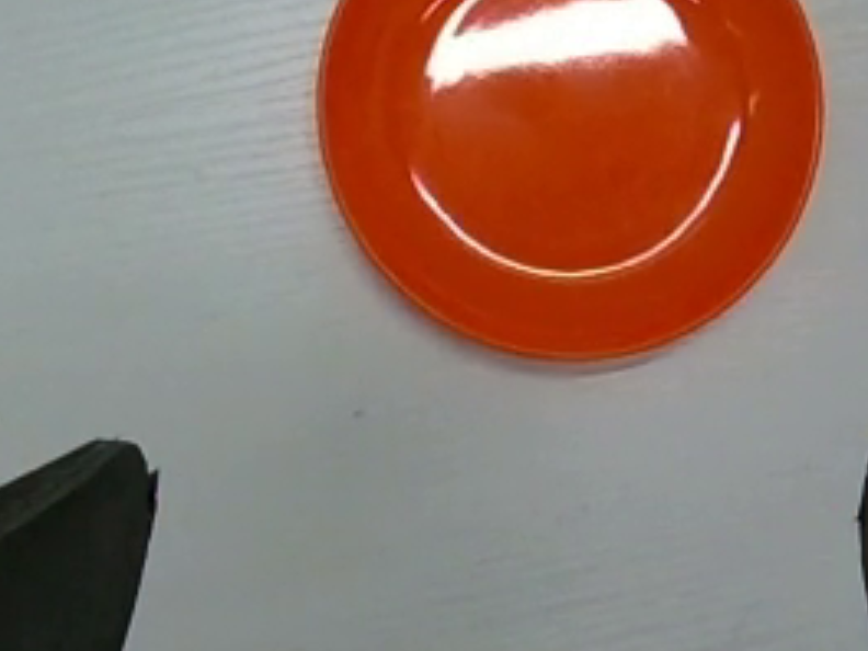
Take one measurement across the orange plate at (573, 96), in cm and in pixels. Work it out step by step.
Actual span ≈ 15.2 cm
Edges: (320, 108), (820, 108)
Span in pixels = 820 - 320 = 500 px
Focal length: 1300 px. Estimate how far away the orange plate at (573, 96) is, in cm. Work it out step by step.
Distance from the camera = focal length × actual span / span in pixels = 1300 × 15.2 / 500 = 39.5 cm
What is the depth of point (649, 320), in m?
0.395
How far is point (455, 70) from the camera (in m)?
0.394
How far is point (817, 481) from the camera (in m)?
0.406
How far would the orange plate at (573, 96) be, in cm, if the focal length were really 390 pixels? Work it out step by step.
Distance from the camera = focal length × actual span / span in pixels = 390 × 15.2 / 500 = 11.9 cm
